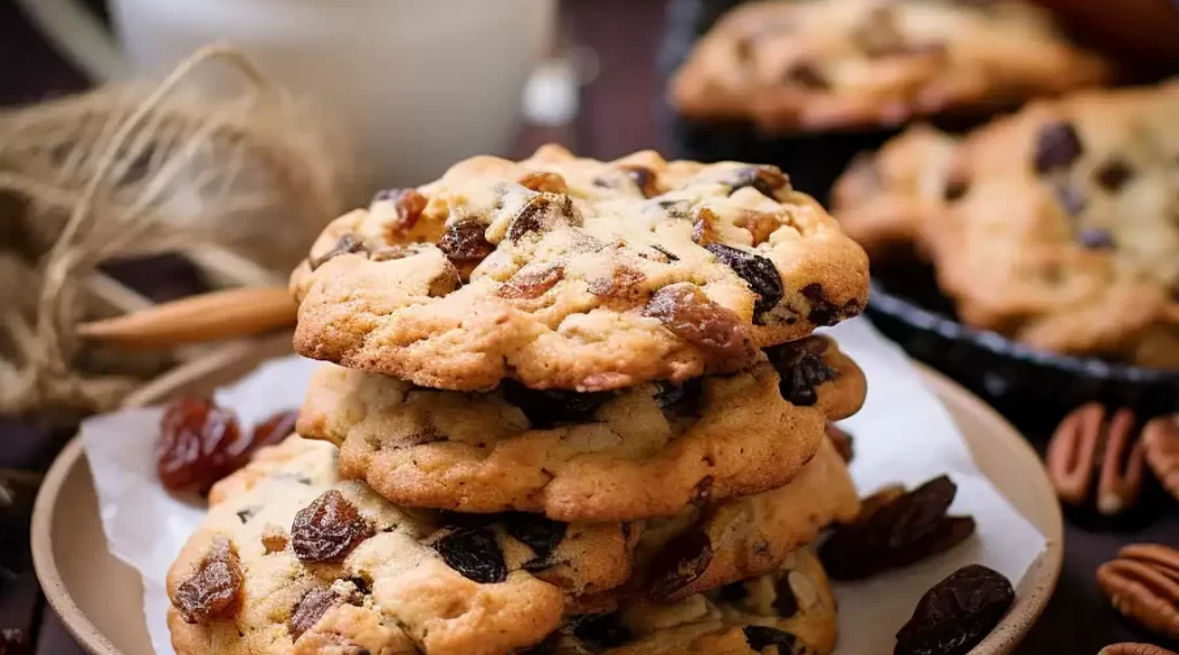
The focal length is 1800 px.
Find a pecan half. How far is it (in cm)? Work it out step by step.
Location: (1097, 456)
Endpoints: (1078, 408), (1116, 514)
Apparent span = √((1116 - 1078)² + (514 - 408)²) = 113 px
Actual span ≈ 1.9 cm
Depth = focal length · actual span / apparent span = 1800 · 1.9 / 113 = 30.3 cm
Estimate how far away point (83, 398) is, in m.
0.31
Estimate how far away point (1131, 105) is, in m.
0.35
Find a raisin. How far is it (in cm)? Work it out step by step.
Location: (896, 533)
Endpoints: (824, 565), (972, 519)
Apparent span = √((972 - 824)² + (565 - 519)²) = 155 px
Actual span ≈ 2.2 cm
Depth = focal length · actual span / apparent span = 1800 · 2.2 / 155 = 25.5 cm
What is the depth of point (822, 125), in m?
0.38
